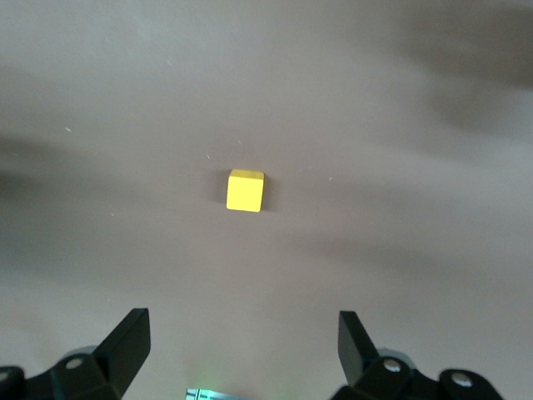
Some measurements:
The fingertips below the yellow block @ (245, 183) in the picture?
Yes.
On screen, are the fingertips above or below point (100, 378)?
The fingertips appear above point (100, 378) in the photo.
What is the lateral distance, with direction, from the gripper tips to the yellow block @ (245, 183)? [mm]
The lateral move that lines the hand up with the yellow block @ (245, 183) is 20mm to the left.
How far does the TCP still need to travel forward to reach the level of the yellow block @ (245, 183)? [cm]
Along the tool axis, the yellow block @ (245, 183) sits beyond the tool tip by 30.6cm.
